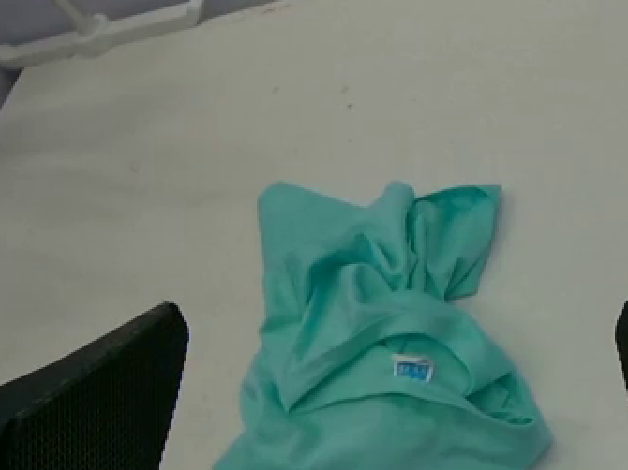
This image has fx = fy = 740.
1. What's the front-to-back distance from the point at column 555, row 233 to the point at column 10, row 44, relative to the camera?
580 mm
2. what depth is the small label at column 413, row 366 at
466 mm
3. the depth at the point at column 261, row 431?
506 mm
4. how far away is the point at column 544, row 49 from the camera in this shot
663 mm
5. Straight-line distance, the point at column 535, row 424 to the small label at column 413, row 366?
83 mm
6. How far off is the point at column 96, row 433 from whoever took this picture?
112 mm
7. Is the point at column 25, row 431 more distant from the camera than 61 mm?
Yes
